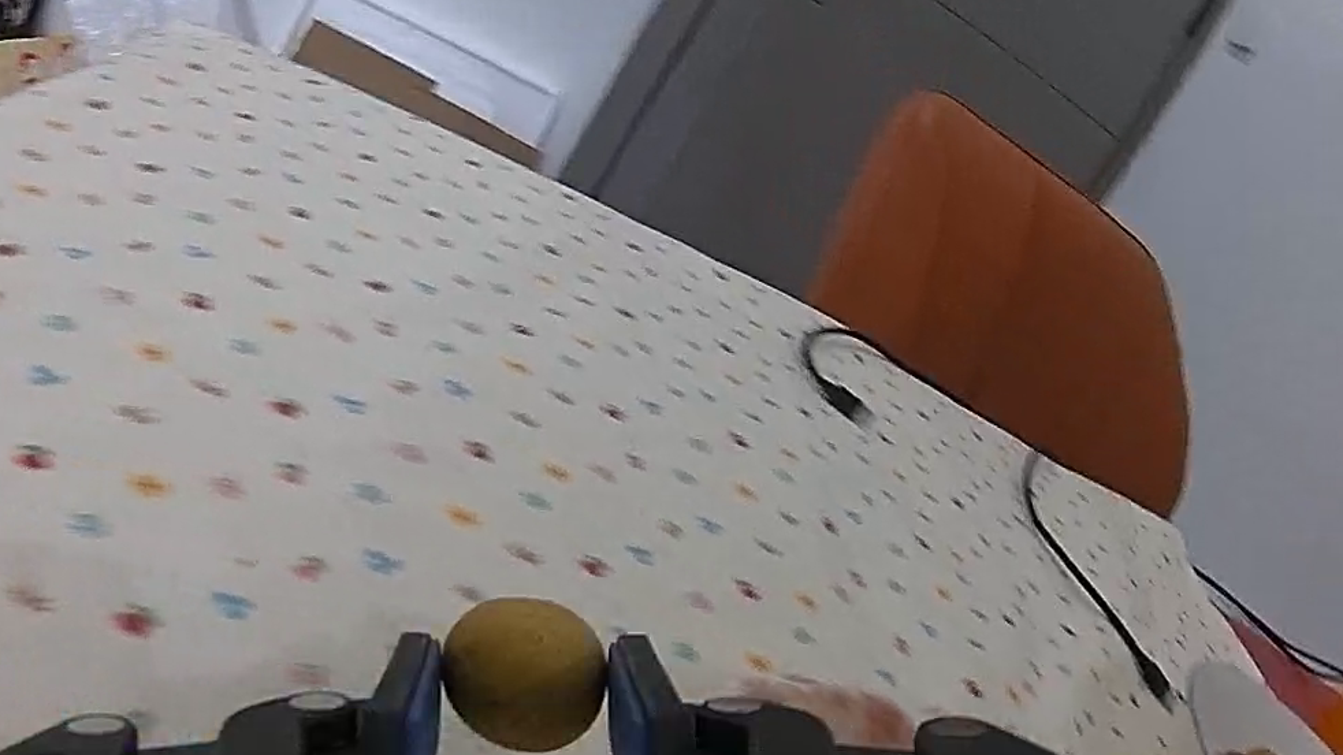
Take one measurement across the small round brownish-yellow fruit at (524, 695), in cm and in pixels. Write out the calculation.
Physical span ~ 2.2 cm
Edges: (524, 598), (524, 752)
Span in the image = 752 - 598 = 154 px
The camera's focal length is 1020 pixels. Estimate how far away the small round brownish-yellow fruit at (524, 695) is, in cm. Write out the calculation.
Distance = focal length * physical span / span in the image = 1020 * 2.2 / 154 = 14.6 cm
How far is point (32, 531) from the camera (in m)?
0.181
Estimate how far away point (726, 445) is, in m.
0.365
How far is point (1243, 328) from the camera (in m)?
1.215
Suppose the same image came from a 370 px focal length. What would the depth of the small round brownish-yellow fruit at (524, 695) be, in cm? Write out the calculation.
Distance = focal length * physical span / span in the image = 370 * 2.2 / 154 = 5.3 cm
